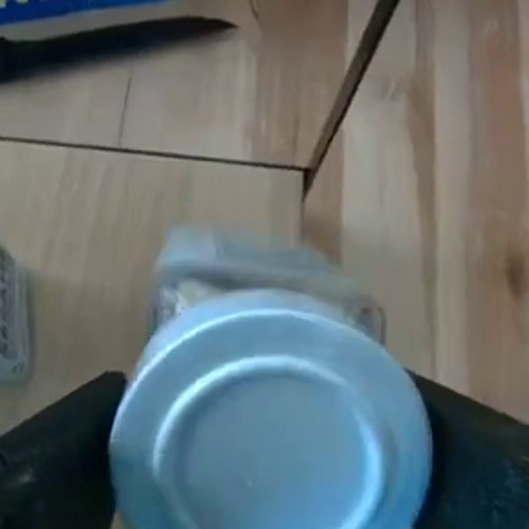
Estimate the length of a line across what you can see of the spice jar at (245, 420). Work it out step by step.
Actual size ≈ 4.4 cm
Endpoints: (127, 388), (431, 471)
Size in the image = √((431 - 127)² + (471 - 388)²) = 315 px
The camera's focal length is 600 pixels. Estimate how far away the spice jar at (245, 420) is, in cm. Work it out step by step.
Depth = focal length × actual size / size in the image = 600 × 4.4 / 315 = 8.4 cm
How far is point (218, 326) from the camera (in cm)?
7.9
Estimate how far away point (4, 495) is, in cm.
6.2
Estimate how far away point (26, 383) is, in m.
0.21
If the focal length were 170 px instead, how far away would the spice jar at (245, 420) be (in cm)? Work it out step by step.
Depth = focal length × actual size / size in the image = 170 × 4.4 / 315 = 2.4 cm
